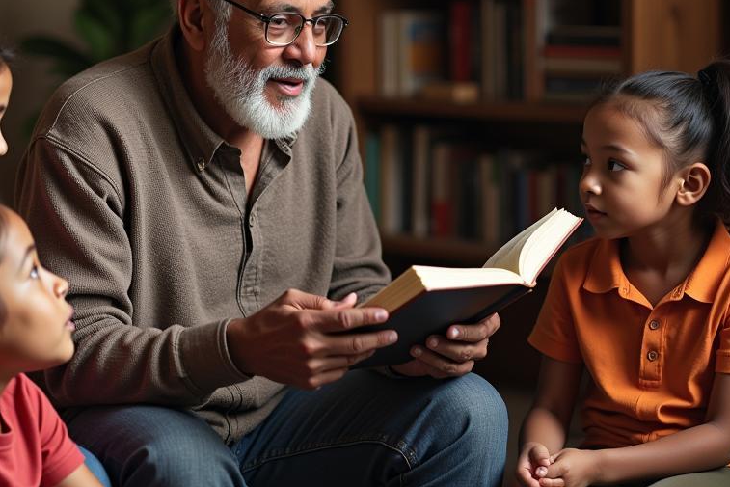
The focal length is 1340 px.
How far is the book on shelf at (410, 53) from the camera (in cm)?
345.1
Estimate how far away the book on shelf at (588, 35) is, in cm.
313.5
